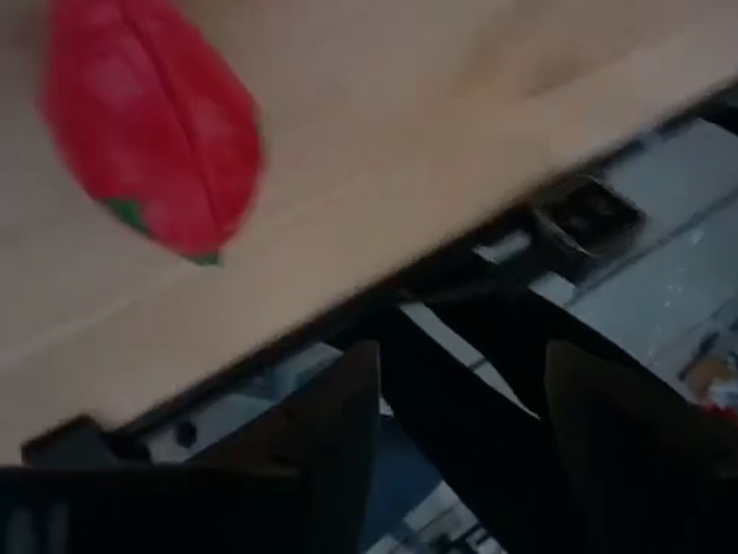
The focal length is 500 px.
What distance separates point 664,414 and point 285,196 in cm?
15.6

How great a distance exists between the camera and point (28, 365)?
19.0 centimetres

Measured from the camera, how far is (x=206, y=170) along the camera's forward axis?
12.4 centimetres

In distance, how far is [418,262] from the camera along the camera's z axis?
25.7 centimetres

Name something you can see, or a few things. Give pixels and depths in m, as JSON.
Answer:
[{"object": "large red oval fruit", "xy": [154, 125], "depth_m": 0.115}]

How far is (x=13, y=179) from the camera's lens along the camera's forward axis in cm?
14.9

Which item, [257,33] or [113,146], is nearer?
[113,146]

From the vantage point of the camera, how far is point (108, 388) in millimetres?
213

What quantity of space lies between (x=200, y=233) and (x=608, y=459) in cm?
10.9

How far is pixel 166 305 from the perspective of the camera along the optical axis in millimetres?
201

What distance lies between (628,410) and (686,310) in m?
2.446

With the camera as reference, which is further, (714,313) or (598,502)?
(714,313)

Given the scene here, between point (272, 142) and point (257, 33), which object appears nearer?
point (257, 33)

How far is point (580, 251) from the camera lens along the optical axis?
23.8 cm

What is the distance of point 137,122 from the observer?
0.374 feet

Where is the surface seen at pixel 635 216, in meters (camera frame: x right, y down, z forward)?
(0.137, -0.031, 0.243)

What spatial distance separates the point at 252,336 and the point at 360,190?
0.084 m

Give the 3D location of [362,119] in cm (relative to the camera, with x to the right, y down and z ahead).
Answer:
(-0.2, -5.9, 18.9)
